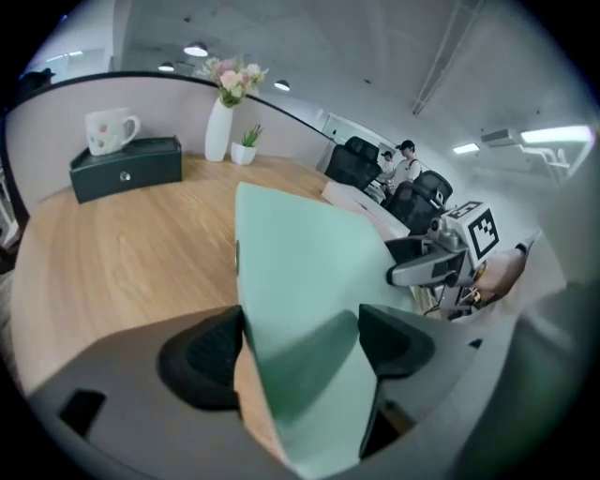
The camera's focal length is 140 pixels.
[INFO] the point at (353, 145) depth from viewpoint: 119.9 cm
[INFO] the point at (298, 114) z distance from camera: 427.8 cm
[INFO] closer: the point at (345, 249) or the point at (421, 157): the point at (345, 249)
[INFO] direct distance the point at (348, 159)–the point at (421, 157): 428.0 cm
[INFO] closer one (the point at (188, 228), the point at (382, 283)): the point at (382, 283)
